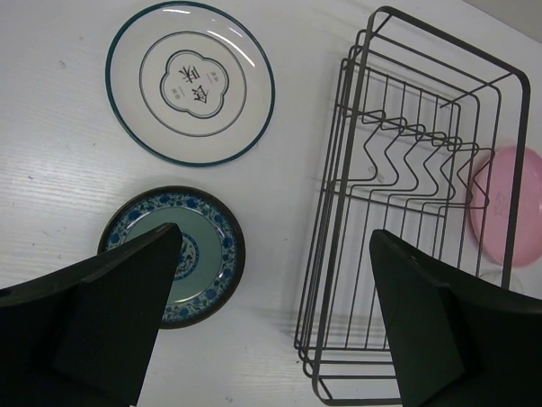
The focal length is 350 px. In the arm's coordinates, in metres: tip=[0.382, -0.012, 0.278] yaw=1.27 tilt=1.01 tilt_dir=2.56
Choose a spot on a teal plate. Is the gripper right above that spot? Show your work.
Teal plate: pixel (212, 257)
Going straight down, the gripper lands at: (188, 223)
Gap right in the picture ≈ 0.028 m
Gap up in the picture ≈ -0.039 m
Picture right, in the arm's axes = (cos(yaw), sin(yaw)) = (cos(1.27), sin(1.27)) = (0.296, 0.955)
Picture up, in the arm's axes = (-sin(yaw), cos(yaw)) = (-0.955, 0.296)
Move = gap right · picture right + gap up · picture up = 0.028 · (0.296, 0.955) + (-0.039) · (-0.955, 0.296) = (0.046, 0.015) m
New position = tip + move = (0.382, -0.012) + (0.046, 0.015) = (0.428, 0.003) m
Length of the move = √(0.046² + 0.015²) = 0.048 m
Lined up (within 0.02 m)? 0.048 ≥ 0.02, so no
